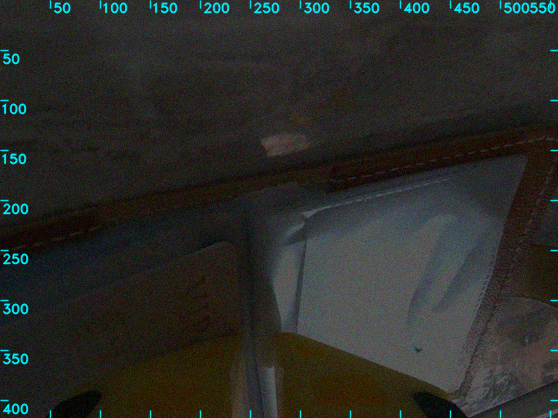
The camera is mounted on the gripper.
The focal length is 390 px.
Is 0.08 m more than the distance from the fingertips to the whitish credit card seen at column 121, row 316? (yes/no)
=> Yes
